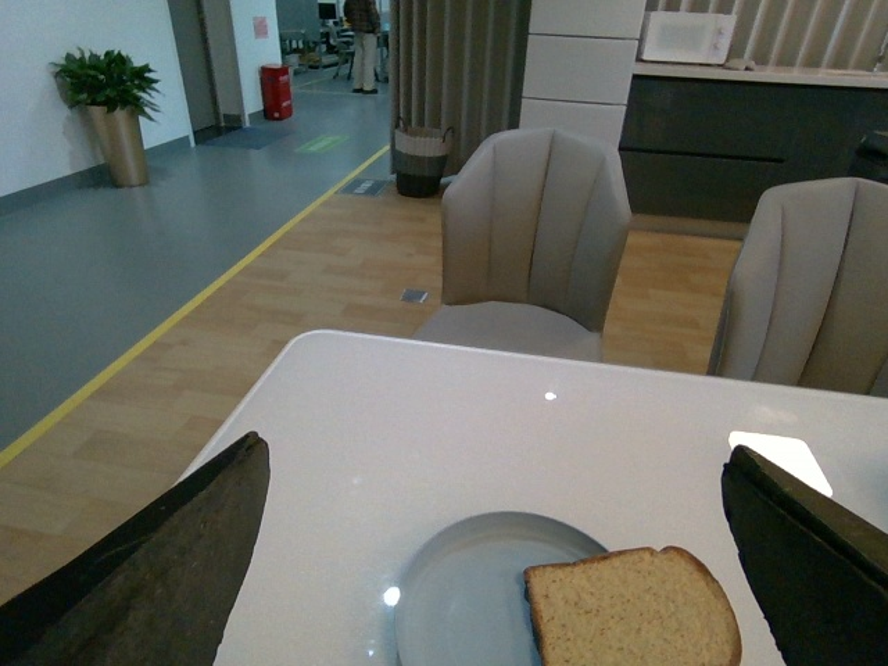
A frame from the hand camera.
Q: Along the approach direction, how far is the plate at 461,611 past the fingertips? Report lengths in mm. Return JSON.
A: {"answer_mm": 204}
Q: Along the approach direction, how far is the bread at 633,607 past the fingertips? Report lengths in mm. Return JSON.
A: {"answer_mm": 186}
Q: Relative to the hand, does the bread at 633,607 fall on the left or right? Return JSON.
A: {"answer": "right"}
